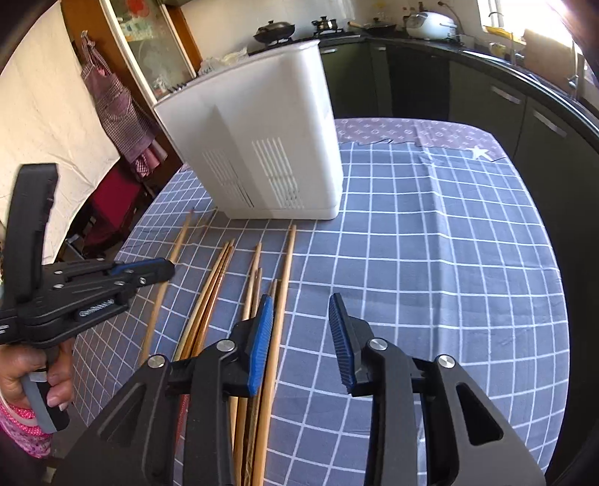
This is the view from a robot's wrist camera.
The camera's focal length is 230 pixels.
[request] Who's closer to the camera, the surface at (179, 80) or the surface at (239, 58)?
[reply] The surface at (179, 80)
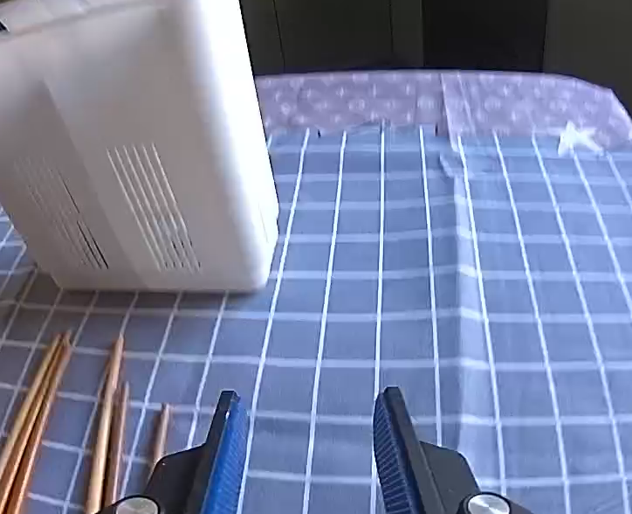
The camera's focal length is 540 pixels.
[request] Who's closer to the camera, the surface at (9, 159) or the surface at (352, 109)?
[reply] The surface at (9, 159)
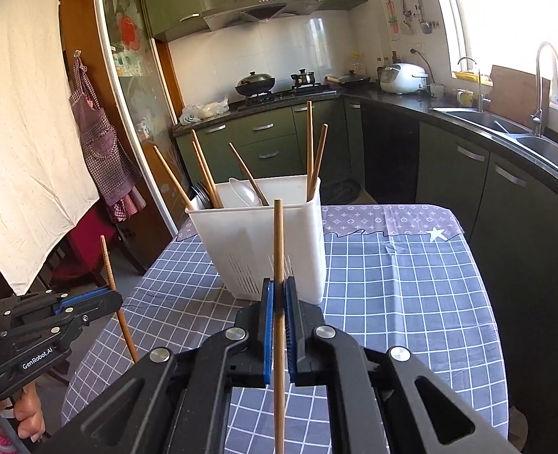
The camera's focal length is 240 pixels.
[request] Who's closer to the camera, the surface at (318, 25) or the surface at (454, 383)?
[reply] The surface at (454, 383)
